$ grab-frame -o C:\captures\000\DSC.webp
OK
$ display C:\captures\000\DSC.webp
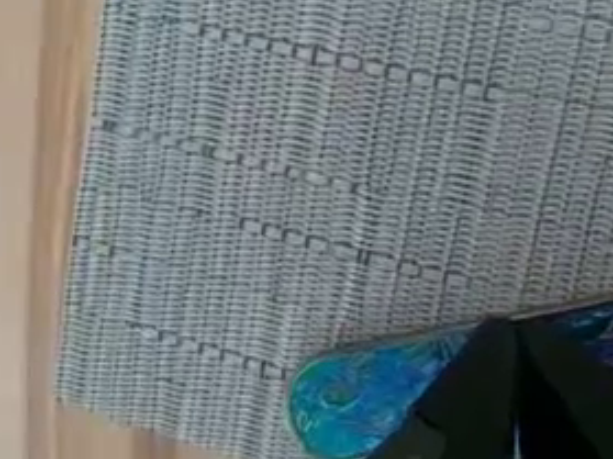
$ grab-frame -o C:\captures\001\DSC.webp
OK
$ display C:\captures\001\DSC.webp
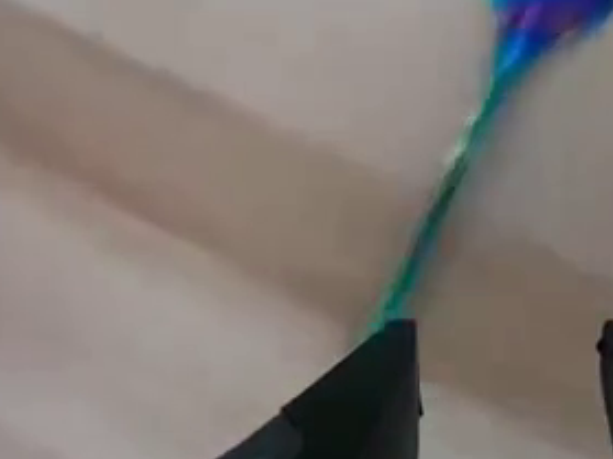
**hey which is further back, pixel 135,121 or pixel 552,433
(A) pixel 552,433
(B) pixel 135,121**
B

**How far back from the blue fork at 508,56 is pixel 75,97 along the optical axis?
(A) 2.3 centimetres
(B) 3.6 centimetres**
B

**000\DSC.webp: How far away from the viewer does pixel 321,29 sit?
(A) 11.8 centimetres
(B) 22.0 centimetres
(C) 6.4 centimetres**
A

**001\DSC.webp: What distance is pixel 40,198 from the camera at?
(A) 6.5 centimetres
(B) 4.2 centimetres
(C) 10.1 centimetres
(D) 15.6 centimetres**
D

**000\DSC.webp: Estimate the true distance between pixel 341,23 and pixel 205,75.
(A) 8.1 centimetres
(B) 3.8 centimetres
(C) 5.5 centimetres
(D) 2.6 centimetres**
D

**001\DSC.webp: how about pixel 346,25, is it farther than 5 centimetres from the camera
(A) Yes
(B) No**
A

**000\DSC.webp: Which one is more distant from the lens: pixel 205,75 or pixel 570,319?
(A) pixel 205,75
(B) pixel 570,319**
A

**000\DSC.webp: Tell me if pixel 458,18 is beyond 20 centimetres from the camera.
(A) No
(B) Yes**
A

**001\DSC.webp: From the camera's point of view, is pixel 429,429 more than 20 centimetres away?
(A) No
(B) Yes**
A

